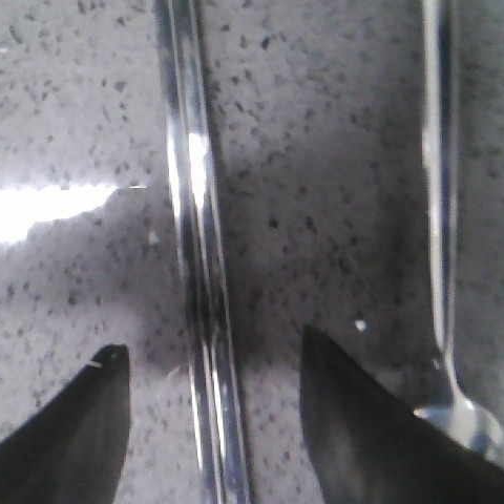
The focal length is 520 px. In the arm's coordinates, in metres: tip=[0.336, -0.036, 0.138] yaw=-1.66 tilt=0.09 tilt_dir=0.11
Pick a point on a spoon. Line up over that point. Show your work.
Spoon: at (458, 415)
Going straight down, the gripper lands at: (222, 339)
Error right in the picture ~ 0.064 m
Error up in the picture ~ -0.024 m
Picture right, in the arm's axes = (cos(yaw), sin(yaw)) = (cos(-1.66), sin(-1.66)) = (-0.089, -0.996)
Picture up, in the arm's axes = (-sin(yaw), cos(yaw)) = (0.996, -0.089)
Move = error right * picture right + error up * picture up = 0.064 * (-0.089, -0.996) + (-0.024) * (0.996, -0.089) = (-0.030, -0.062) m
Goal = tip + move = (0.336, -0.036) + (-0.030, -0.062) = (0.306, -0.098) m
Distance to move = sqrt((-0.030)**2 + (-0.062)**2) = 0.069 m
Lined up before moving (within 0.02 m)? 0.069 >= 0.02, so no
